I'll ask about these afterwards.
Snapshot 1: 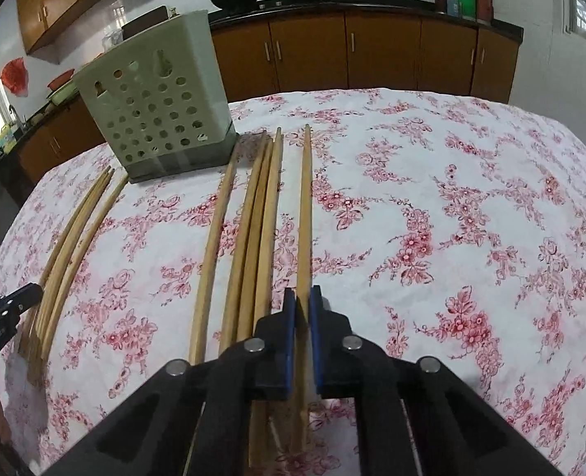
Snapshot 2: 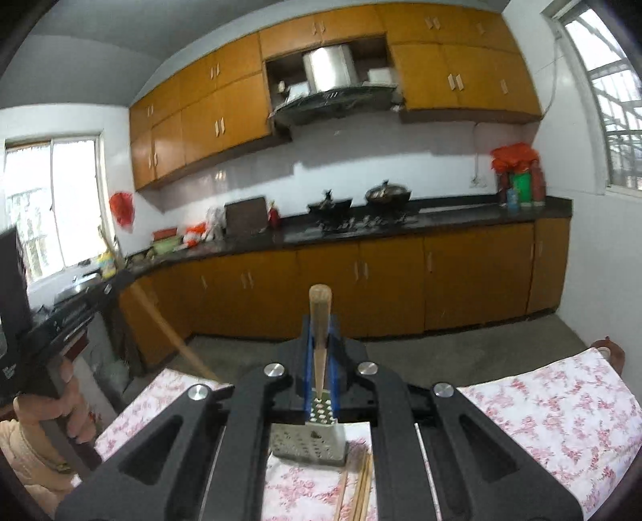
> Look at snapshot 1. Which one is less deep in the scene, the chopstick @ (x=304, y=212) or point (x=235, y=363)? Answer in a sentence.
Of the chopstick @ (x=304, y=212) and point (x=235, y=363), the one in front from the camera's view is point (x=235, y=363).
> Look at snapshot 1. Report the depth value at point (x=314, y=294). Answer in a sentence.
Point (x=314, y=294) appears at a camera distance of 112 mm.
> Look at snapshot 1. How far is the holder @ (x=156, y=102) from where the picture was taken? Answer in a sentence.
The distance from the camera to the holder @ (x=156, y=102) is 167 mm.
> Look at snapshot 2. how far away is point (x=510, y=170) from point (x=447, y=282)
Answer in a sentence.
From point (x=447, y=282) to point (x=510, y=170) it is 1040 mm.
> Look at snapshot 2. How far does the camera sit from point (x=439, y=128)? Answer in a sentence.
From the lens, point (x=439, y=128) is about 1534 mm away.
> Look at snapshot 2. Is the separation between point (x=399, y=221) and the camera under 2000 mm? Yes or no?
Yes.
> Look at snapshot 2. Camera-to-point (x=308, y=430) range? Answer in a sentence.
From where the picture was taken, point (x=308, y=430) is about 260 mm away.
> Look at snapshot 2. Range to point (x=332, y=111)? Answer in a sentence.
Along the camera's viewing axis, point (x=332, y=111) is 1516 mm out.
